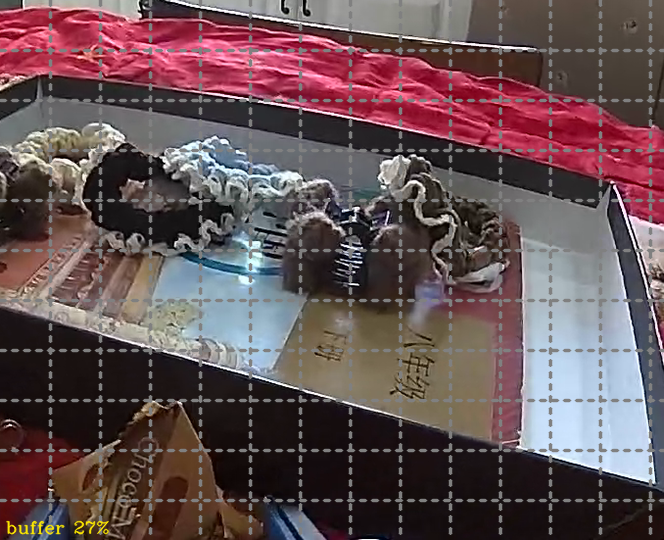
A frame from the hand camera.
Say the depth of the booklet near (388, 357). 24.8 cm
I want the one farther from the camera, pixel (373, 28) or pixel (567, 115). pixel (373, 28)
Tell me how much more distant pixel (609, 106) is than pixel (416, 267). 106.7 cm
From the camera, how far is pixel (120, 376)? 18.1 cm
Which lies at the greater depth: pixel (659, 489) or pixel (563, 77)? pixel (563, 77)
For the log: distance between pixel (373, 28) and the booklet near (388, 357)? 164.9 cm
